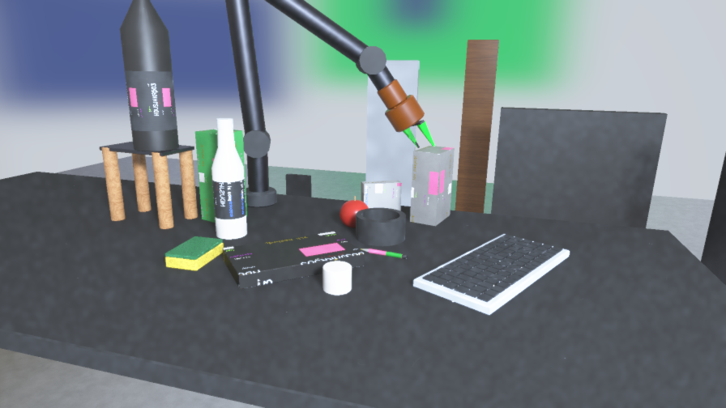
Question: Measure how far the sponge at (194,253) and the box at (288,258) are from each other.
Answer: 15.9 centimeters

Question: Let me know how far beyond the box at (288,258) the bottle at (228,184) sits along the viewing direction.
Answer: 12.2 centimeters

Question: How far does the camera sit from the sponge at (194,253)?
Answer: 78.5 centimeters

